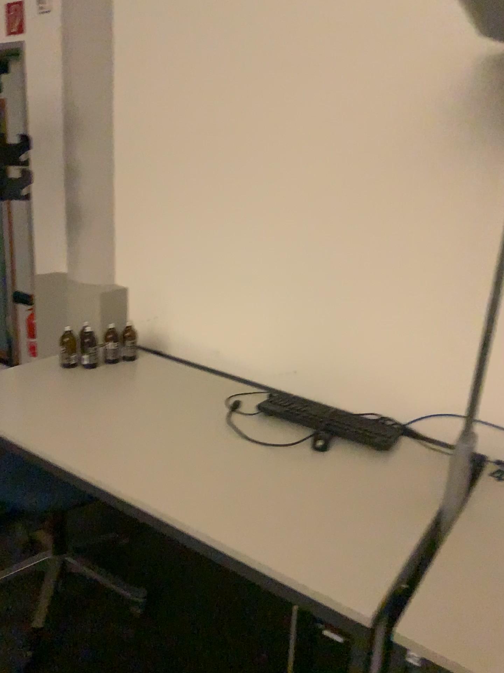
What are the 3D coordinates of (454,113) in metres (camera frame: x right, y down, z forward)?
(0.59, -0.63, 1.63)

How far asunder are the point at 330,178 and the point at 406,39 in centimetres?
46

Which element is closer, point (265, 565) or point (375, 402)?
point (265, 565)

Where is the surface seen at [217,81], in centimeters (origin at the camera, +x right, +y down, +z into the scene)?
(-12, -91, 206)

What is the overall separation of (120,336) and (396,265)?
1129mm

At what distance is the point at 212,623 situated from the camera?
1.94m

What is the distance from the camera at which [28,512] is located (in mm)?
1758

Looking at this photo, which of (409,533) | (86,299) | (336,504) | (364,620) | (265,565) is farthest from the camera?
(86,299)

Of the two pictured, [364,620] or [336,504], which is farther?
[336,504]

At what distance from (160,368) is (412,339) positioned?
3.28ft

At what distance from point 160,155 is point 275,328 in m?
0.86

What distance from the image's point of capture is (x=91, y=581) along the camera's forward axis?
2051mm

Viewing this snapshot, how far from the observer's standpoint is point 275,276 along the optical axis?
2.09 metres

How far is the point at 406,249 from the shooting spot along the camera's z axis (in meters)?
1.79

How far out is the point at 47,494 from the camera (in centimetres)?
175

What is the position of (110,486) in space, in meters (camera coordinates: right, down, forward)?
(-0.36, 0.40, 1.43)

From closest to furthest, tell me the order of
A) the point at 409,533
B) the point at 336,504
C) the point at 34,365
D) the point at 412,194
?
the point at 409,533
the point at 336,504
the point at 412,194
the point at 34,365

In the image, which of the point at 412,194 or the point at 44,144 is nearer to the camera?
the point at 412,194

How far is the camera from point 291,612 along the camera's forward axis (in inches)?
60.4

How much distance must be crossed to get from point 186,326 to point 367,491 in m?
1.18

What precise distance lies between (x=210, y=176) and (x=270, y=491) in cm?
126

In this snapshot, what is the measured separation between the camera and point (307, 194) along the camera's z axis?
1.95 m

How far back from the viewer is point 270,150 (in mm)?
1991
